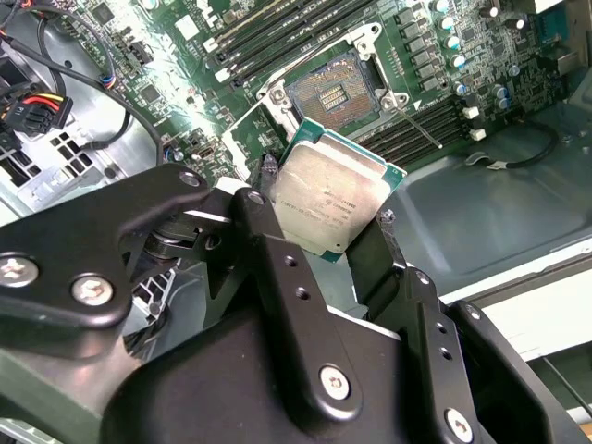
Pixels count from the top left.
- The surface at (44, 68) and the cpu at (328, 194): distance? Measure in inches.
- 10.0 inches.
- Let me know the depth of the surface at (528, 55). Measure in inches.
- 10.6 inches.
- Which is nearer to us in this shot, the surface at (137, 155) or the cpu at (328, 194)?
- The cpu at (328, 194).
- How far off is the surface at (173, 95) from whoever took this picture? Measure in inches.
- 11.1 inches.
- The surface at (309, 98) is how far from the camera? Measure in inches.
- 11.1 inches.
